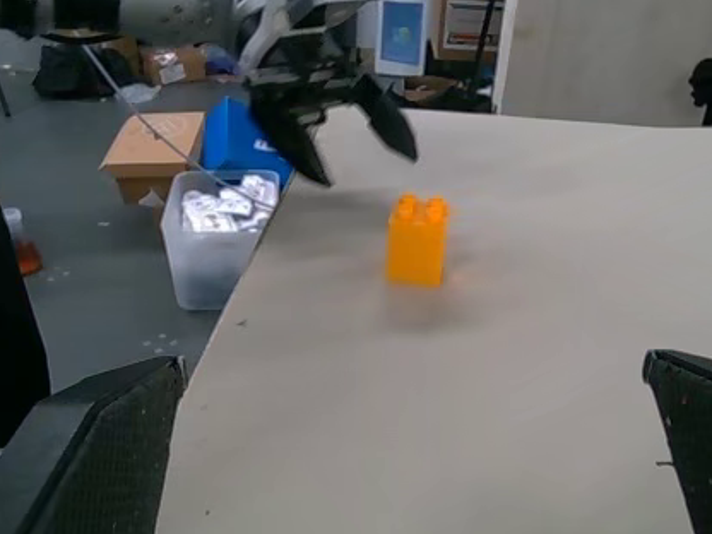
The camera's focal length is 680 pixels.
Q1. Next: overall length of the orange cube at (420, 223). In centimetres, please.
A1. close to 4.4 cm

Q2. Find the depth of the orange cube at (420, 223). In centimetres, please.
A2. About 35.2 cm from the camera.

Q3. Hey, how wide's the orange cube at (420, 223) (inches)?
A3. I'd put it at 1.2 in.

